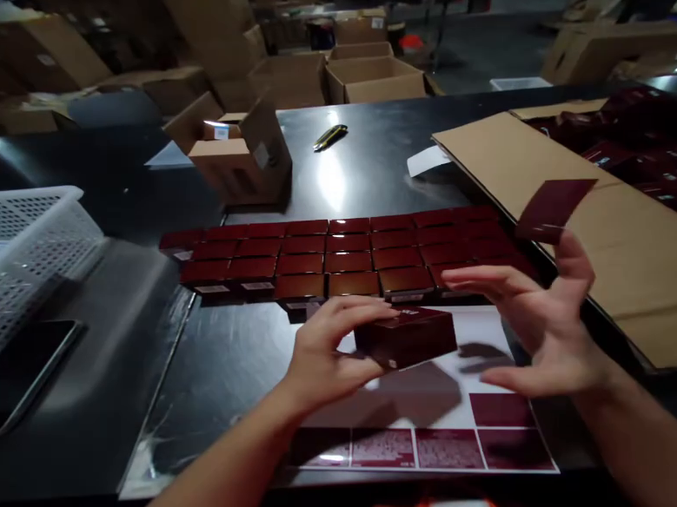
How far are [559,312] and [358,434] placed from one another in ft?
0.81

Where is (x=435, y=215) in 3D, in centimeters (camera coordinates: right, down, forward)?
(14.8, -7.7, 41.0)

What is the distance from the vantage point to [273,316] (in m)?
0.38

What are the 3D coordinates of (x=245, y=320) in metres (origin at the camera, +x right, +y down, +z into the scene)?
(-0.128, 0.123, 0.386)

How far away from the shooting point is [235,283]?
0.38 metres

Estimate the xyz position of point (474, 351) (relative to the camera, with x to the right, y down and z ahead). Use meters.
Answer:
(0.161, 0.153, 0.309)

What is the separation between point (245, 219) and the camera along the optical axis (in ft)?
1.81

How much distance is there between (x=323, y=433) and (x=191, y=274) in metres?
0.30

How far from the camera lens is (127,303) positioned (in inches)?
21.97

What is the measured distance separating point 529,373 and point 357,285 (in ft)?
0.68

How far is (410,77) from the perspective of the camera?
5.391 ft

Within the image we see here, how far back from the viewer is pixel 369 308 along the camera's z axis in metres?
0.21

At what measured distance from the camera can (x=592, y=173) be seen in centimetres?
38.9

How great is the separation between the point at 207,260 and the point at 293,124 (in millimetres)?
694

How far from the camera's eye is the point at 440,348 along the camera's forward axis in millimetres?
214

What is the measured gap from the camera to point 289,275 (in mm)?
361

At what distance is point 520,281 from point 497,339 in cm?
17.6
